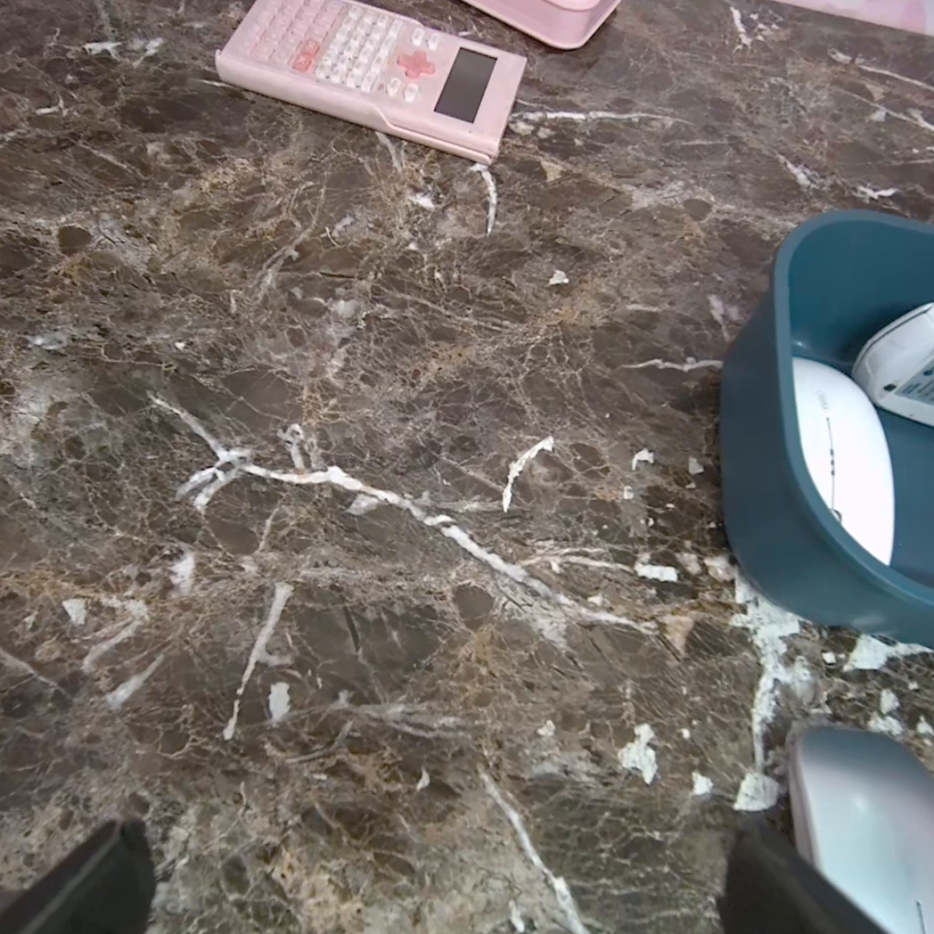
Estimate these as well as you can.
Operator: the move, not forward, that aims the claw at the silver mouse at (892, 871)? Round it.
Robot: 15 cm right, 10 cm down
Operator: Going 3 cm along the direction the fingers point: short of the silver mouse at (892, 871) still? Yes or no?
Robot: yes
